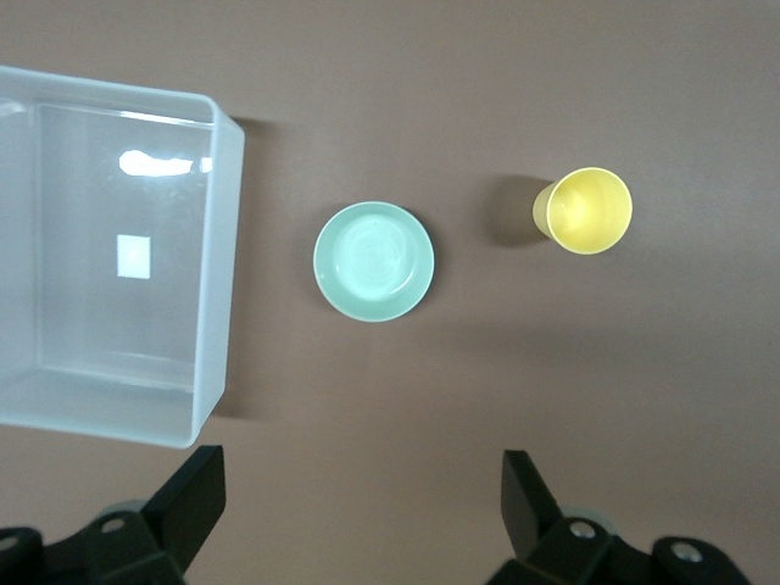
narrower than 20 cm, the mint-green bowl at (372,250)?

Yep.

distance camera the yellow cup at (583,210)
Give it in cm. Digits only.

49.2

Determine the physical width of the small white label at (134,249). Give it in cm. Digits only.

3.5

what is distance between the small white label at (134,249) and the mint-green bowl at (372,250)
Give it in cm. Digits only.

26.0

